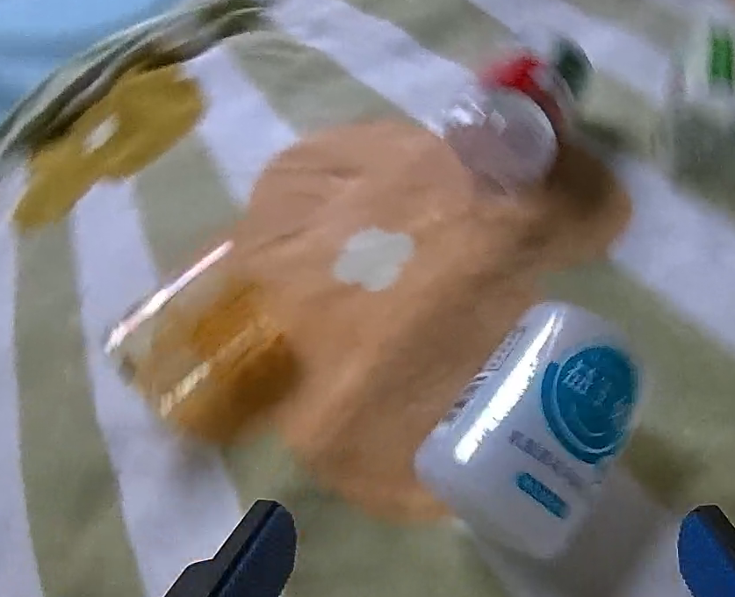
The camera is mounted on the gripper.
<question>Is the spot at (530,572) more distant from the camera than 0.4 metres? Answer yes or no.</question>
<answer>No.</answer>
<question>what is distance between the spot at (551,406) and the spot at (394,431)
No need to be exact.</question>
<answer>Estimated: 0.09 metres.</answer>
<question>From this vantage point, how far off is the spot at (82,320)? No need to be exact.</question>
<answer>0.35 metres, roughly.</answer>
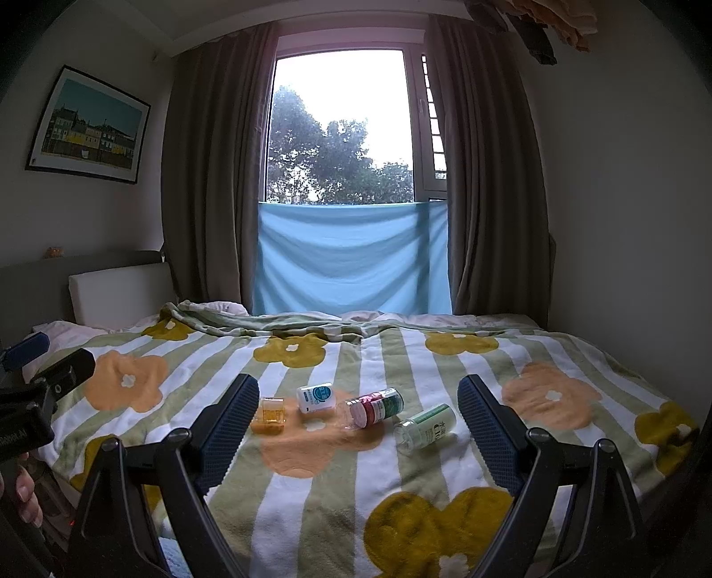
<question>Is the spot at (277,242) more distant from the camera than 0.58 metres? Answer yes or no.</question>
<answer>Yes.</answer>
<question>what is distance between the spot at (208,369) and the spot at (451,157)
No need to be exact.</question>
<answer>Estimated: 1.38 metres.</answer>
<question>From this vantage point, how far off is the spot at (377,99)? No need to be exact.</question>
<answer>1.30 metres, roughly.</answer>
